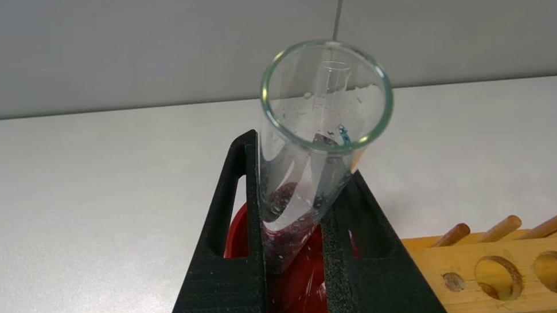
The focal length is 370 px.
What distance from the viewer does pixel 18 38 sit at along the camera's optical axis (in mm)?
286

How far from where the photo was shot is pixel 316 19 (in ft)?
0.99

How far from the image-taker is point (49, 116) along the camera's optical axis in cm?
36.8

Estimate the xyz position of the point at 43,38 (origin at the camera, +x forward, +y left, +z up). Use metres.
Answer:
(0.289, 0.193, 0.097)

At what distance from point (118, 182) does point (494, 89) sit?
1.227ft

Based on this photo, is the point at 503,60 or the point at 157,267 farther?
the point at 503,60

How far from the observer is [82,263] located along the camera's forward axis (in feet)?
0.95

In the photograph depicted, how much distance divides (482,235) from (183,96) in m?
0.28

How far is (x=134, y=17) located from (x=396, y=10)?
20.9 cm

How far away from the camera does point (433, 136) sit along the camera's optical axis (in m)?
0.35

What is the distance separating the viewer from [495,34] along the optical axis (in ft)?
1.10

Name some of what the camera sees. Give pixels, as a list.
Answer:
- emptied tube (311, 148)

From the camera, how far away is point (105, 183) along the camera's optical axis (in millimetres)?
329

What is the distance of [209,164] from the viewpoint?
13.32 inches

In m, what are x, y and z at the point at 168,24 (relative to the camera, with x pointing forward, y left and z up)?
(0.291, 0.089, 0.106)

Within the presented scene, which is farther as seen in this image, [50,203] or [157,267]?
[50,203]

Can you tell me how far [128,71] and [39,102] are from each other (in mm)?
105

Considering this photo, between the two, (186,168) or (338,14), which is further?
(186,168)
